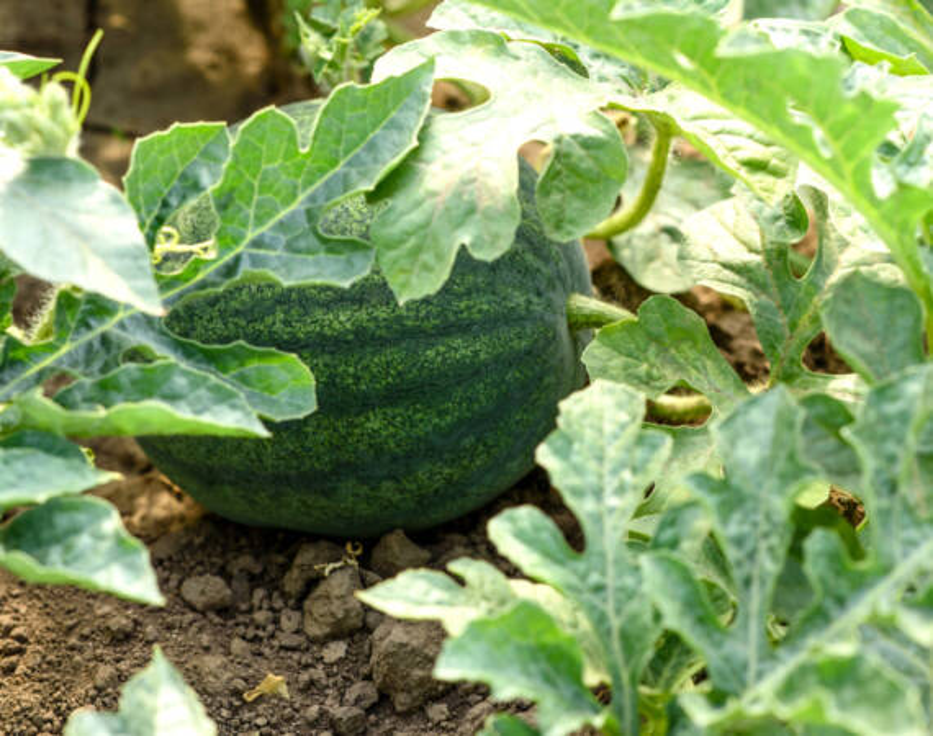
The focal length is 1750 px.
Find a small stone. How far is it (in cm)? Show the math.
Location: (406, 661)
Opposite edges: (403, 622), (411, 709)
Apparent span = sqrt((411 - 403)^2 + (709 - 622)^2) = 87 px
True span ≈ 4.4 cm
Depth = focal length * true span / apparent span = 1750 * 4.4 / 87 = 88.5 cm
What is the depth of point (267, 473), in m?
0.903
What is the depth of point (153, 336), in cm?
80.3
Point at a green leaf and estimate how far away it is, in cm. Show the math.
Location: (740, 538)
Opposite edges: (714, 682), (773, 391)
Apparent span = sqrt((773 - 714)^2 + (682 - 391)^2) = 297 px
True span ≈ 11.9 cm
Depth = focal length * true span / apparent span = 1750 * 11.9 / 297 = 70.1 cm
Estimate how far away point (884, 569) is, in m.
0.673
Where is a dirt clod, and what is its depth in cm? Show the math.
Location: (334, 607)
Opposite edges: (318, 640), (352, 568)
Apparent span = sqrt((352 - 318)^2 + (640 - 568)^2) = 80 px
True span ≈ 4.2 cm
Depth = focal length * true span / apparent span = 1750 * 4.2 / 80 = 91.9 cm
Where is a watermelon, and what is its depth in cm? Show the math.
Location: (392, 390)
Opposite edges: (175, 481), (588, 291)
Apparent span = sqrt((588 - 175)^2 + (481 - 291)^2) = 455 px
True span ≈ 23.5 cm
Depth = focal length * true span / apparent span = 1750 * 23.5 / 455 = 90.4 cm
